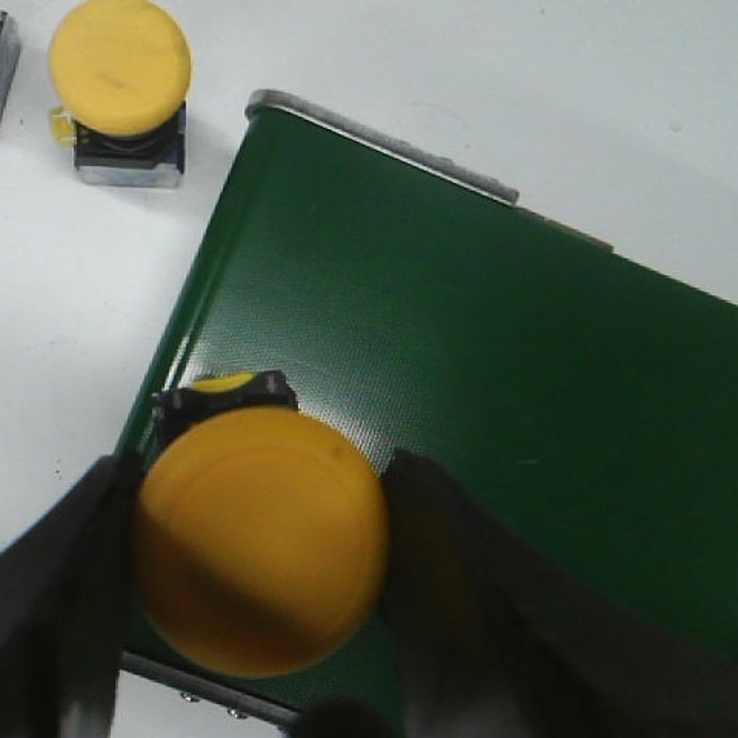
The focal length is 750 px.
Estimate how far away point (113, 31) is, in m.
0.205
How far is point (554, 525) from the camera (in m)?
0.211
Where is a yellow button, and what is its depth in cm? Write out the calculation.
Location: (119, 53)
Edges: (51, 68), (189, 68)
Span in pixels = 189 - 51 = 138 px
True span ~ 3.7 cm
Distance from the camera = focal length * true span / span in pixels = 750 * 3.7 / 138 = 20.1 cm
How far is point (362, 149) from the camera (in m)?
0.213
